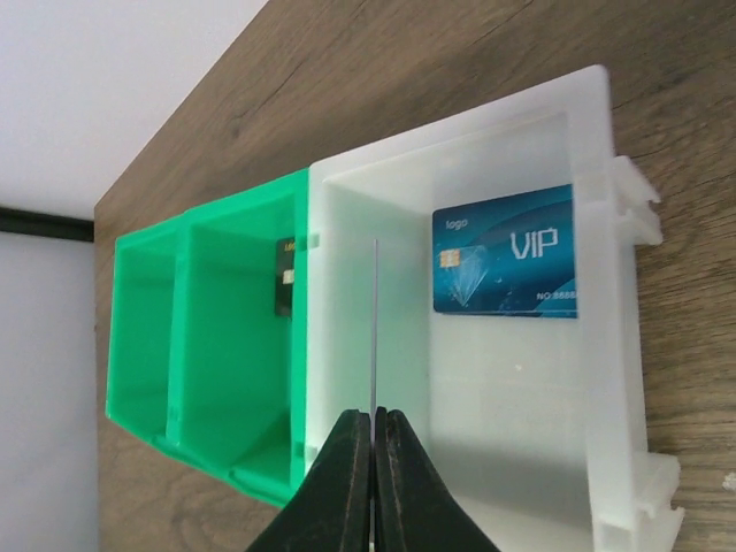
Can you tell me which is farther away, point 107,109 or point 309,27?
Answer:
point 107,109
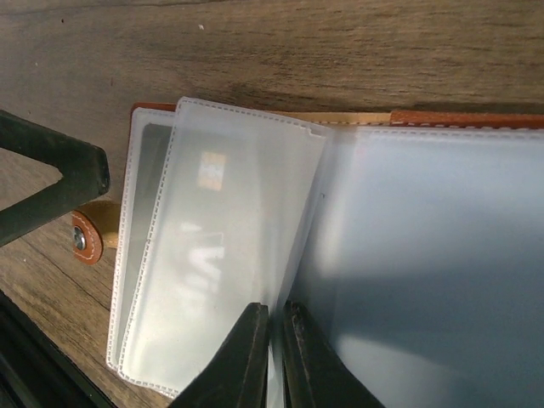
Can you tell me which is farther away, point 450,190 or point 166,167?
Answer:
point 166,167
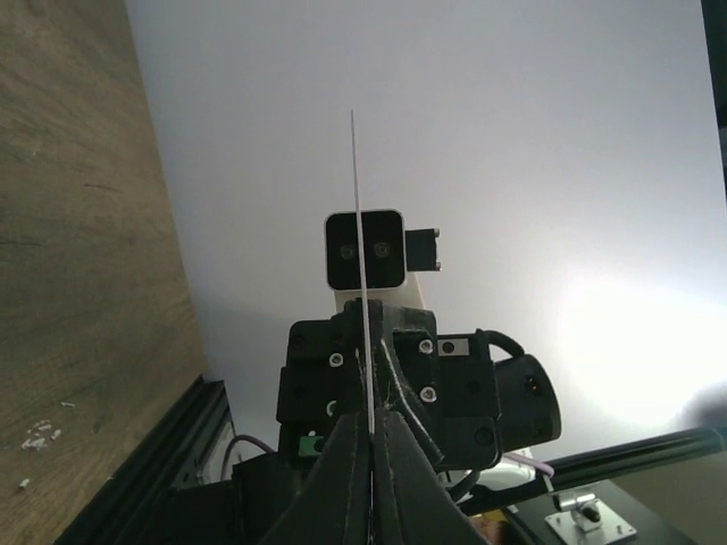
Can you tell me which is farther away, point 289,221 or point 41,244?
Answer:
point 289,221
